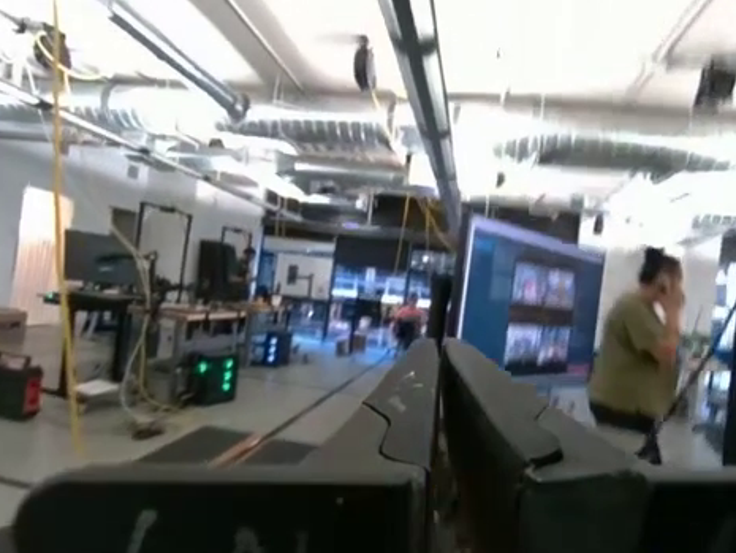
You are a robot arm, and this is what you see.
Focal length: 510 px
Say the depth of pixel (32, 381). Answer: 12.7 feet
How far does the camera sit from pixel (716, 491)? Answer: 0.1 feet
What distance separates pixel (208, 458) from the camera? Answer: 11.6 feet
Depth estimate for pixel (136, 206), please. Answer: 19.8 feet
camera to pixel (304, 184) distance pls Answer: 21.1 feet
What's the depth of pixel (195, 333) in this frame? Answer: 17.2 feet
